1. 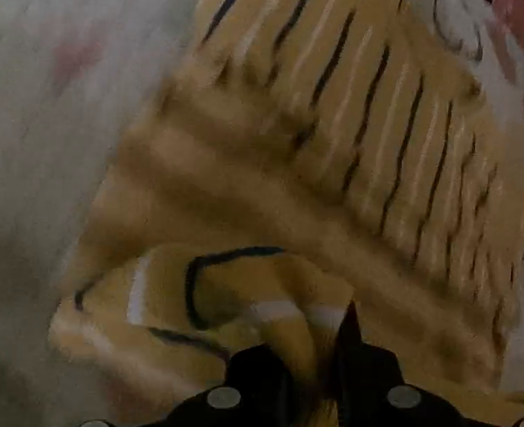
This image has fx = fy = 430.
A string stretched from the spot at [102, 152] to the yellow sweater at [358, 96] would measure 7 inches.
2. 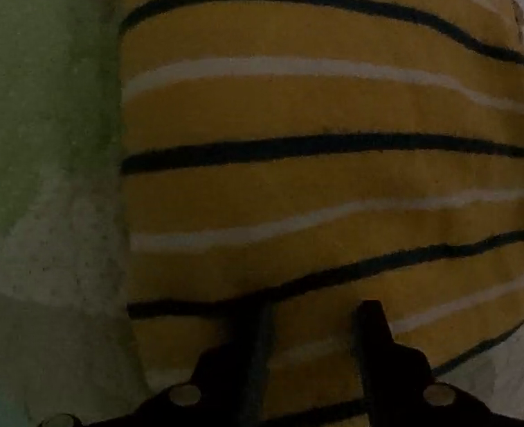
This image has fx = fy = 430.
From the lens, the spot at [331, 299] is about 5 inches away.
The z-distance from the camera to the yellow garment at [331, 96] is 5 inches.
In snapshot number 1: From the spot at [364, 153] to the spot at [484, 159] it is 7 inches.
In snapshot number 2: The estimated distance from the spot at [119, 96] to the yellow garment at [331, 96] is 3 inches.
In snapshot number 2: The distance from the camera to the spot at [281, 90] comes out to 4 inches.
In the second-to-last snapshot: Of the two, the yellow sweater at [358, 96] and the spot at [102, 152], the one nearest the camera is the spot at [102, 152].
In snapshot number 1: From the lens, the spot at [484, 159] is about 16 inches away.
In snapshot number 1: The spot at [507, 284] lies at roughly 16 inches from the camera.
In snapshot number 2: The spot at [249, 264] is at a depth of 4 inches.
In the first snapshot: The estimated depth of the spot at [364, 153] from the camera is 11 inches.
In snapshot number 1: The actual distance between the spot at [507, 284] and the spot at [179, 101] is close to 15 inches.
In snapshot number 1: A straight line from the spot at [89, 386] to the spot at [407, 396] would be 7 inches long.
